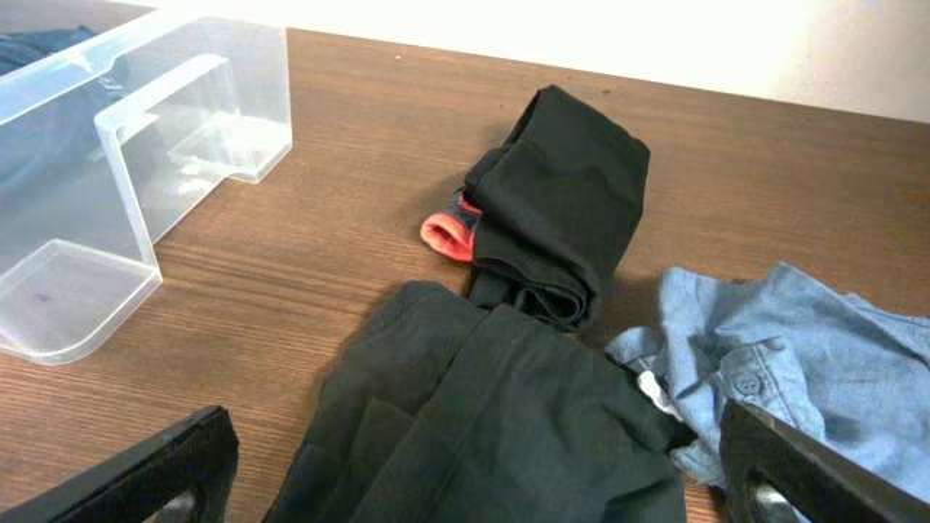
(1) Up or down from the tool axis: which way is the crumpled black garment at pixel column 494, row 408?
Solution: You'd move down.
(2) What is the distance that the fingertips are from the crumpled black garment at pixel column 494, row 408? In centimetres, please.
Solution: Approximately 13.2cm.
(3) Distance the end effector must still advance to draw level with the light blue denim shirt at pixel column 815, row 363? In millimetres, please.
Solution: 115mm from the fingertips.
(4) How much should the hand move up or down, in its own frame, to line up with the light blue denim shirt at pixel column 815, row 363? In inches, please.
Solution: Shift 2.7in down.
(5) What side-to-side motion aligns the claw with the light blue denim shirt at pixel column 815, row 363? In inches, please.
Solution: Around 6.8in right.
